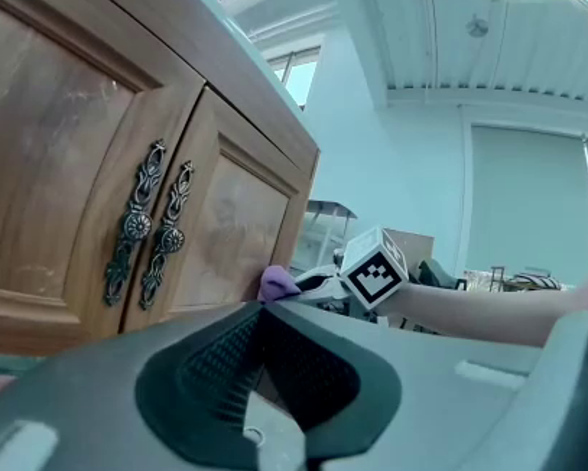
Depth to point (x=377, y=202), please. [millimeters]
2595
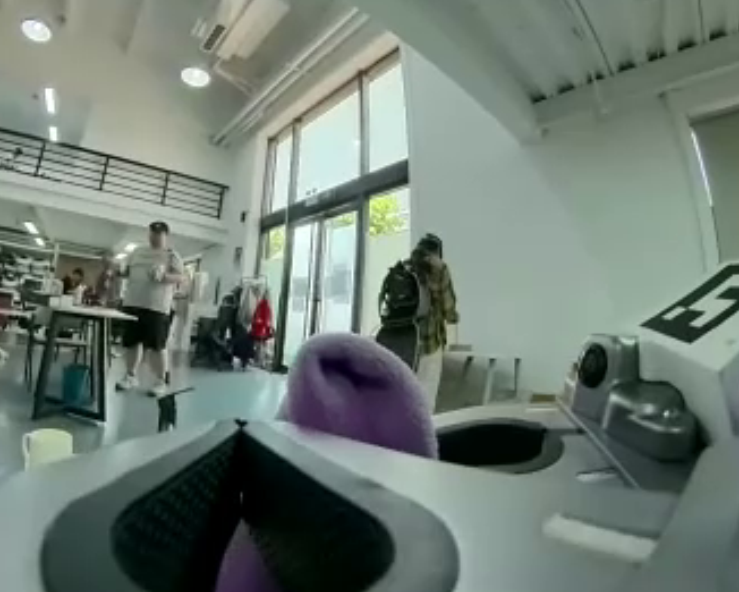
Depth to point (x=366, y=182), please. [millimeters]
4294
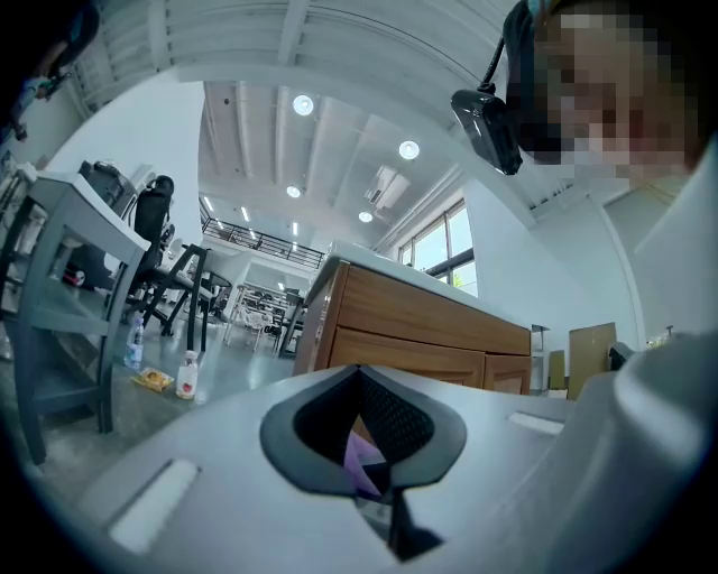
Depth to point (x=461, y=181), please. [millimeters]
3594
